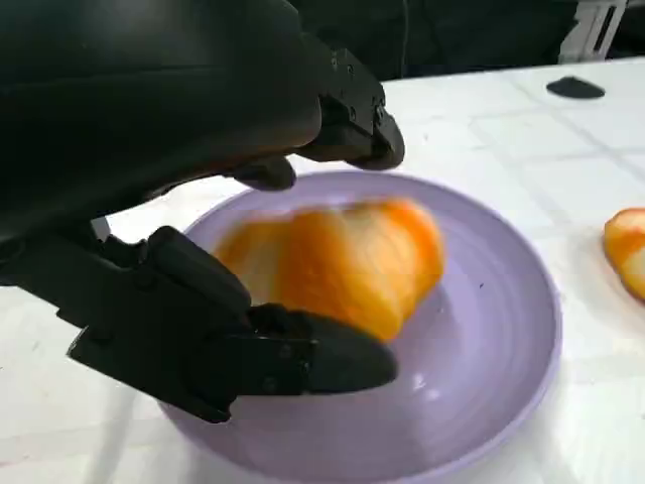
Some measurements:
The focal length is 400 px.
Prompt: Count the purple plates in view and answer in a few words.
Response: One purple plate

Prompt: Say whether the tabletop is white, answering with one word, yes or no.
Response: Yes

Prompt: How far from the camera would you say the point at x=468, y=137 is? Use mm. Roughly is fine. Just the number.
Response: 375

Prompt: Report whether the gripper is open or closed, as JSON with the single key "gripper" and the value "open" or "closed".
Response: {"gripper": "open"}

